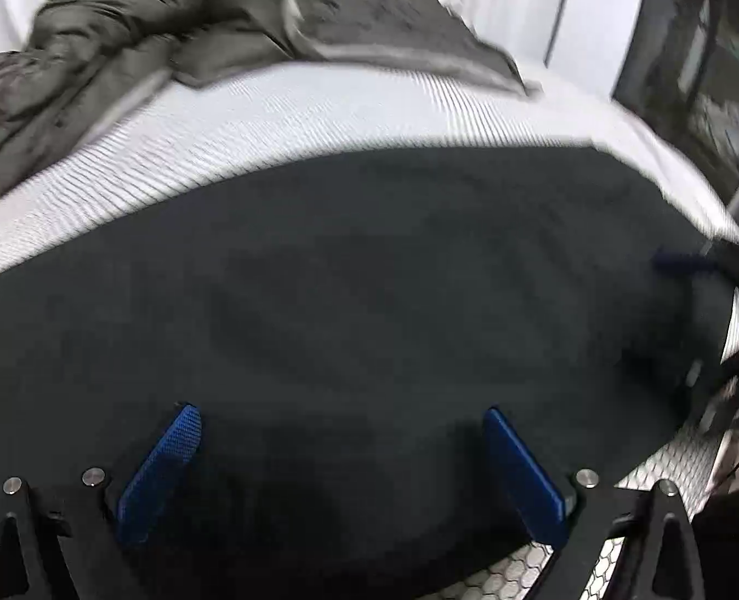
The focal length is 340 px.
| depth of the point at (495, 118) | 46 cm. |
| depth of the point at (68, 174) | 30 cm. |
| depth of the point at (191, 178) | 29 cm. |
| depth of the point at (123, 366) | 14 cm. |
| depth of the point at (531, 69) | 73 cm. |
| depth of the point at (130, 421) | 13 cm. |
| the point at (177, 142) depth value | 34 cm. |
